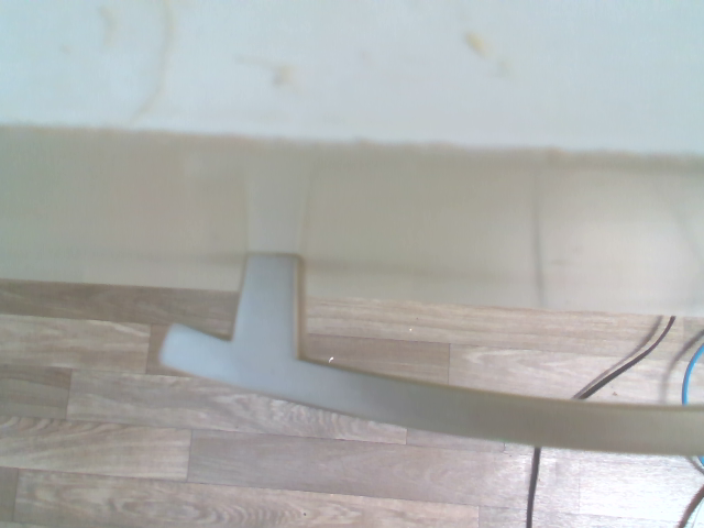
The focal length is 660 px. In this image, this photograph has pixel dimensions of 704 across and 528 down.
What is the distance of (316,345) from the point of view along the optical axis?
0.89 m

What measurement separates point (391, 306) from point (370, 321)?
0.04 meters

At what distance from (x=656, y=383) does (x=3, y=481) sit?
0.86m

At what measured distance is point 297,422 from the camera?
875mm

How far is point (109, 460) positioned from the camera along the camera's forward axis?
0.88 metres

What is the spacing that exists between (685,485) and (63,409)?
0.81 meters

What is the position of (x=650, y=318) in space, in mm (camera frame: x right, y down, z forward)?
(389, 67, 878)

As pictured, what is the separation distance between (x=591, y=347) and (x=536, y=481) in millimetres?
186

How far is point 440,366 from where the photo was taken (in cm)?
87.8

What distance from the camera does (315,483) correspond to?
2.829 ft

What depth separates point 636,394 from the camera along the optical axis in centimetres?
86.6

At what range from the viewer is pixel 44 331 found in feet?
2.97

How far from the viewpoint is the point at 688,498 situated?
33.21 inches

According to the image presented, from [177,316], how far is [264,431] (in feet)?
0.64

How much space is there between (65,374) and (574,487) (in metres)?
0.68

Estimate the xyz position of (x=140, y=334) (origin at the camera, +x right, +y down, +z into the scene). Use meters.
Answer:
(-0.284, 0.091, 0.898)

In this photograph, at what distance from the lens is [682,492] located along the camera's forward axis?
84.5 centimetres

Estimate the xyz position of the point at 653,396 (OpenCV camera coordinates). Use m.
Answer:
(0.387, 0.167, 0.864)
